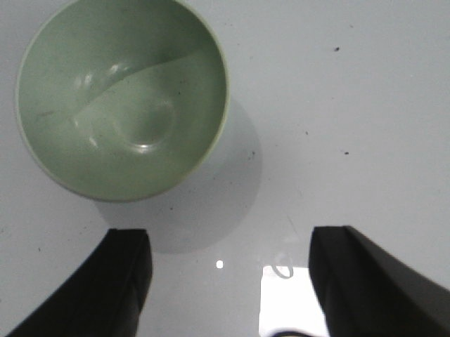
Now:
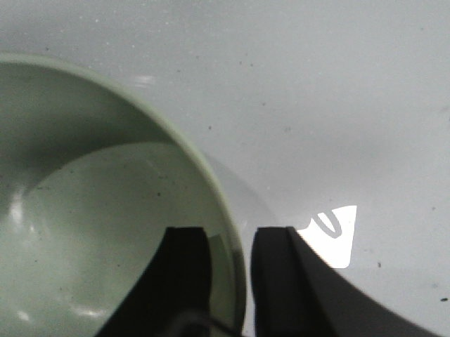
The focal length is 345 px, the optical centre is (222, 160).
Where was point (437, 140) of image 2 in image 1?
[333, 68]
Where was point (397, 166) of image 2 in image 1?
[313, 82]
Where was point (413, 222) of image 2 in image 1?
[325, 113]
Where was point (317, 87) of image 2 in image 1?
[268, 41]
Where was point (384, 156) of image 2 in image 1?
[306, 77]
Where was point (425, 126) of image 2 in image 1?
[325, 61]
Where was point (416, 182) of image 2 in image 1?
[324, 91]
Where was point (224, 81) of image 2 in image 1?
[218, 39]
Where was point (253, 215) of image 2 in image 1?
[235, 113]
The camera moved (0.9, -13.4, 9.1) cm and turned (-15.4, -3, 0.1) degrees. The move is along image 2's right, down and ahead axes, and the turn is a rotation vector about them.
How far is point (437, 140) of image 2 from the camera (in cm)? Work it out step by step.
Same point in image 1: (333, 68)
Lens distortion: small
Corrected for the turn = (333, 68) rotated by (15.4, 3, -0.1) degrees = (368, -45)
Parallax in y = -45 − 140 = -185 px
Pixels from centre = -45 − 160 = -205 px
Depth = (focal length × move down − pixels from centre × move ahead) / parallax = (345 × (-13.4) − (-205) × 9.1) / (-185) = (-4623 − (-1865.5)) / (-185) = -2757.5 / (-185) = 14.9 cm
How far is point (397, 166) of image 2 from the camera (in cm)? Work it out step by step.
Same point in image 1: (313, 82)
Lens distortion: small
Corrected for the turn = (313, 82) rotated by (15.4, 3, -0.1) degrees = (343, -27)
Parallax in y = -27 − 166 = -193 px
Pixels from centre = -27 − 160 = -187 px
Depth = (focal length × move down − pixels from centre × move ahead) / parallax = (345 × (-13.4) − (-187) × 9.1) / (-193) = (-4623 − (-1701.7)) / (-193) = -2921.3 / (-193) = 15.1 cm
